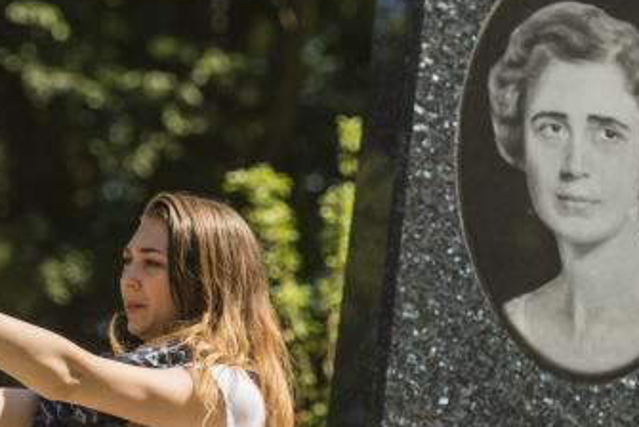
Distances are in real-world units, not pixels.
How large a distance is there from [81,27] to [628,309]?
14.1m

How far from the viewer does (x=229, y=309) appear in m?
3.72

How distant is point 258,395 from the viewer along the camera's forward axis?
3690mm

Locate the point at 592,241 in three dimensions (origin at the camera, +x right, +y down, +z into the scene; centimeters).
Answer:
(60, 6, 479)

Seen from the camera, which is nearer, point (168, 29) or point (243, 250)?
point (243, 250)

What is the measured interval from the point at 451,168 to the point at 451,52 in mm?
254

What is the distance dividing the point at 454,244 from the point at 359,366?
33cm

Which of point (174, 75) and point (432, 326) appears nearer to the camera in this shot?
point (432, 326)

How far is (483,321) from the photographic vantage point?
15.1 ft

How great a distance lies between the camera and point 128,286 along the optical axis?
3.74 metres

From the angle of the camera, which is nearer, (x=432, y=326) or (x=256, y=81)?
(x=432, y=326)

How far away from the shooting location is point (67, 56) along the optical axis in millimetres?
17695

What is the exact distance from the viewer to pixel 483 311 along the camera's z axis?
4619 mm

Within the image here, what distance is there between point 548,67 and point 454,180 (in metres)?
0.36

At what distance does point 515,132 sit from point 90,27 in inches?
554

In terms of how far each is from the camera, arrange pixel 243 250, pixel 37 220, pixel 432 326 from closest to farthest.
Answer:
pixel 243 250 → pixel 432 326 → pixel 37 220

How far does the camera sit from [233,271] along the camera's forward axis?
3749mm

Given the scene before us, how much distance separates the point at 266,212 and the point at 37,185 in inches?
334

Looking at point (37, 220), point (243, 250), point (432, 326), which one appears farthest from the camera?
point (37, 220)

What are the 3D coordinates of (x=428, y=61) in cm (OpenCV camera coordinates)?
(23, -32, 470)

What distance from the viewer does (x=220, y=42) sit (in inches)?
756

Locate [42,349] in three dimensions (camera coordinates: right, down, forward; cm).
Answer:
(-43, 21, 339)

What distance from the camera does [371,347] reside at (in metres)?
4.60
